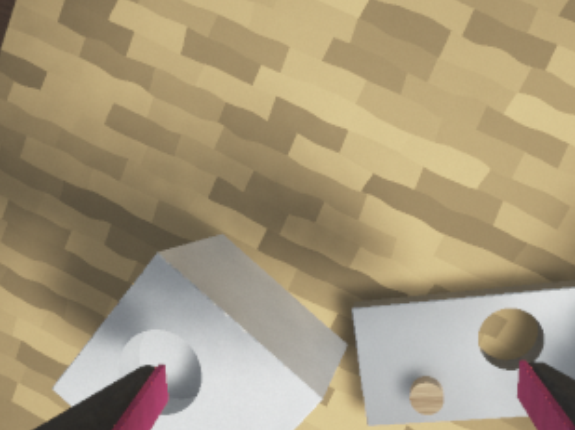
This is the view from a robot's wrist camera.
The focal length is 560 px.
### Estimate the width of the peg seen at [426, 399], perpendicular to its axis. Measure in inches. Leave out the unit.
0.5

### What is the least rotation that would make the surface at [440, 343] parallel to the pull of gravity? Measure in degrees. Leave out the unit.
90

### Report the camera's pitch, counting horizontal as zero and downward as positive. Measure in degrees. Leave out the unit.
75

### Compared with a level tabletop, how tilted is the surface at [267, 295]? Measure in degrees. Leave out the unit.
90

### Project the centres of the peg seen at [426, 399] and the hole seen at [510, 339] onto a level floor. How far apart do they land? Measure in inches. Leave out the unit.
1.5

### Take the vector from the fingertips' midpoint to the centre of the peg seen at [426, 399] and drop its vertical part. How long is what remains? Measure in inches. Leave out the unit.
1.4

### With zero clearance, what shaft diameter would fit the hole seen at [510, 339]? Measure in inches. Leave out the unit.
0.9

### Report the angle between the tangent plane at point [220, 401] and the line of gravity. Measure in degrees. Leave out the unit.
90

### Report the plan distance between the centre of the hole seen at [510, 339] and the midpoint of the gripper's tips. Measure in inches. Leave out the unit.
2.1

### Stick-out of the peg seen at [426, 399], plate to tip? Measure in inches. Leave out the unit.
0.3

